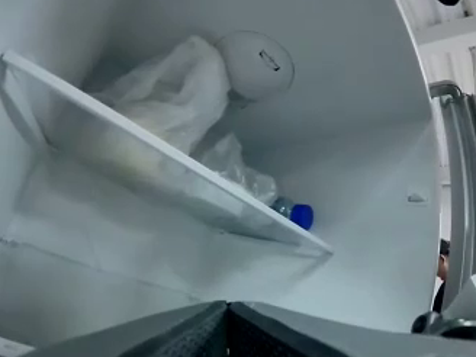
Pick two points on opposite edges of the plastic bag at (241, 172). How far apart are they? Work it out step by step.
Actual size: about 11.7 cm
Endpoints: (214, 145), (271, 202)
Apparent size = sqrt((271 - 214)^2 + (202 - 145)^2) = 81 px
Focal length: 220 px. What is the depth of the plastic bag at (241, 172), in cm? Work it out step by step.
Distance = focal length * actual size / apparent size = 220 * 11.7 / 81 = 31.8 cm
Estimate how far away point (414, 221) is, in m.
0.241
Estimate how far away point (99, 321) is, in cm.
35.1
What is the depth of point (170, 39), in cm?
27.5
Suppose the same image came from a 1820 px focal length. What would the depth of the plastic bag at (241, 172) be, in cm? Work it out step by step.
Distance = focal length * actual size / apparent size = 1820 * 11.7 / 81 = 262.9 cm
